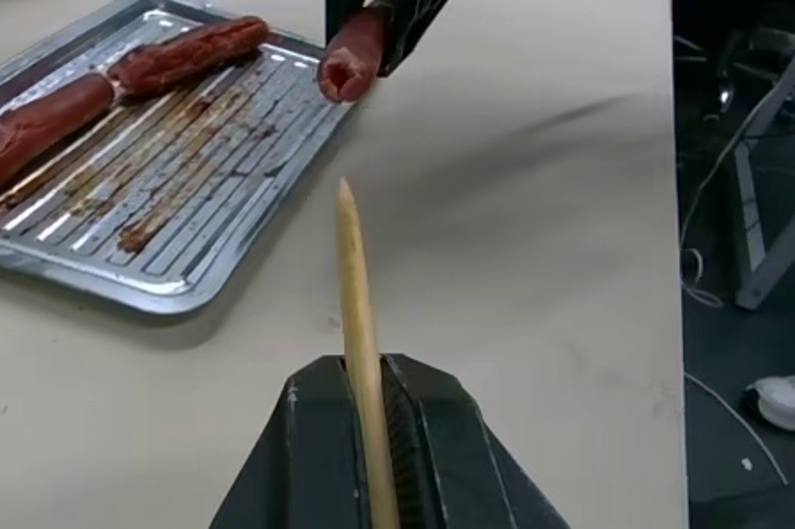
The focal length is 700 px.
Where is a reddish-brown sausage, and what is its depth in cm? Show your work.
Location: (31, 128)
Edge pixels: (12, 111), (43, 152)
Size in the image = √((43 - 12)² + (152 - 111)²) = 51 px
Actual size ≈ 1.8 cm
Depth = focal length · actual size / size in the image = 700 · 1.8 / 51 = 24.7 cm
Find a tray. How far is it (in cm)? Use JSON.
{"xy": [183, 173], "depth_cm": 25.8}
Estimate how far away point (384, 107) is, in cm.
32.3
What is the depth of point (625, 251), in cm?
26.1
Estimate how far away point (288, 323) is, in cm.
20.9
